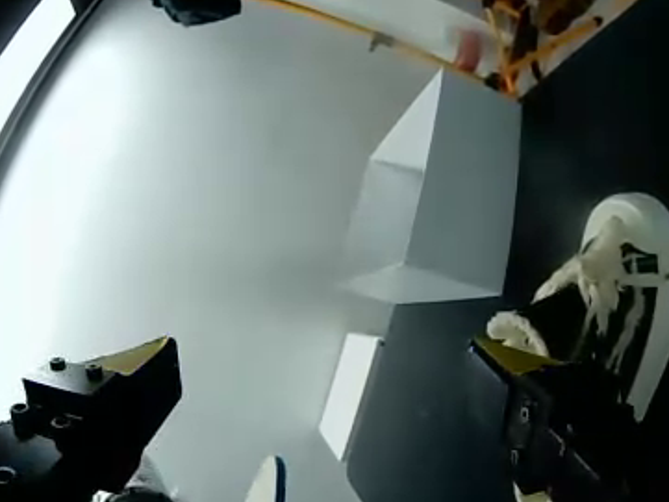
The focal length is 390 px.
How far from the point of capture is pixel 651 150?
257mm

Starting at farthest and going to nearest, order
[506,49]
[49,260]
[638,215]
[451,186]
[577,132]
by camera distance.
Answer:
[506,49]
[49,260]
[451,186]
[577,132]
[638,215]

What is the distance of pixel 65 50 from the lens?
5.280 ft

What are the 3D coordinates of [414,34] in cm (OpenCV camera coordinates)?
(50.0, -131.4, 209.8)

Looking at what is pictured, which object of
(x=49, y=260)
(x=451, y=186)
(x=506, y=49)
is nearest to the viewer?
(x=451, y=186)

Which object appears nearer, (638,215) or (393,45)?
(638,215)

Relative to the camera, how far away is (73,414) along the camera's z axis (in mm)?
64

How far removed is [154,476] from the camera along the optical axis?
399mm

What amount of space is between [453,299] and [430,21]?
2025mm

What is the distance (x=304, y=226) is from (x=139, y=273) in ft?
2.535

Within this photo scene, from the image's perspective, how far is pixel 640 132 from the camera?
273mm

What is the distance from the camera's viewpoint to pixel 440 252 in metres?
0.447

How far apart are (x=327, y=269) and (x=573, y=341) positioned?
1.551 meters

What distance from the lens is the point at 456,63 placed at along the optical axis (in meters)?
2.070

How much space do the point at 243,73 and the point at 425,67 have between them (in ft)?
3.336

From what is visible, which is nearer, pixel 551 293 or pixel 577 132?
pixel 551 293

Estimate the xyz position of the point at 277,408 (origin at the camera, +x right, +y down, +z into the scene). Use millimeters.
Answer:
(-246, 698, 1615)

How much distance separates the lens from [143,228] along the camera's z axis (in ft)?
5.249

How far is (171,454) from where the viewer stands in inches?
58.21

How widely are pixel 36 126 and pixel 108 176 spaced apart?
22.71 inches

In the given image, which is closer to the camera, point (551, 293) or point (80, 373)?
point (80, 373)

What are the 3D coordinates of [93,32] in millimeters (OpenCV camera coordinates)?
(-1384, -1211, 1661)

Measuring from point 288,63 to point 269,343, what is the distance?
1.382 m
